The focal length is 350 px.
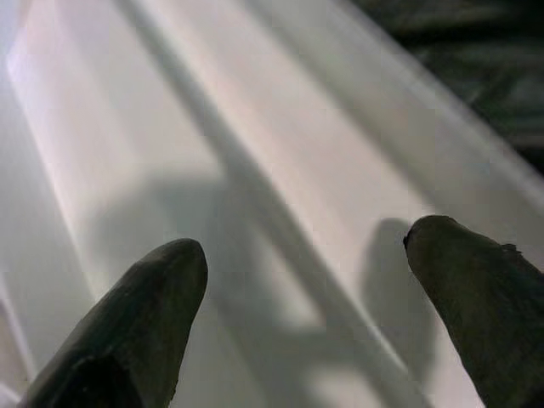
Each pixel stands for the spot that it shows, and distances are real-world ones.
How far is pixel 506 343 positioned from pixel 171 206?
4.92 inches

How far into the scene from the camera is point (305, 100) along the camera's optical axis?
0.451ft

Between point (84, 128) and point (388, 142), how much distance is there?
0.493ft

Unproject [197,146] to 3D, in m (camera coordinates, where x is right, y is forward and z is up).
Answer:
(-0.035, 0.154, 0.026)

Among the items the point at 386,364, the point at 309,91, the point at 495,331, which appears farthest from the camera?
the point at 309,91

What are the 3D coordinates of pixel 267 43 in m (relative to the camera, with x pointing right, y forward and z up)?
(-0.004, 0.149, 0.069)

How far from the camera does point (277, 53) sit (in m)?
0.146

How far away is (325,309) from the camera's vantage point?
0.118 m

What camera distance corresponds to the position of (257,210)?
0.135m

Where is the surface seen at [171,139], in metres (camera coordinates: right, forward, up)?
(-0.049, 0.159, 0.030)

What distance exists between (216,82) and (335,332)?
0.114 meters

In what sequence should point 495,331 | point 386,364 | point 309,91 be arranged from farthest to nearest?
1. point 309,91
2. point 386,364
3. point 495,331

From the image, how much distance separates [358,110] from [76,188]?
129mm

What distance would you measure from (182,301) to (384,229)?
69 mm

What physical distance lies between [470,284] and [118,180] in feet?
0.465

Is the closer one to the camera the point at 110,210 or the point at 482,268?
the point at 482,268

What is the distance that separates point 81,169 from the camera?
16.2 cm

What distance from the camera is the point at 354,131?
12.8 centimetres

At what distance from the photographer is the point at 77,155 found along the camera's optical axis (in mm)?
173

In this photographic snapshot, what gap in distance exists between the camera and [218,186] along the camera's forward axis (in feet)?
0.476

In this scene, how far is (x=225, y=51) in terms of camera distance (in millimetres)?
156

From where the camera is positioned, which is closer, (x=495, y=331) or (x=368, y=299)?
(x=495, y=331)
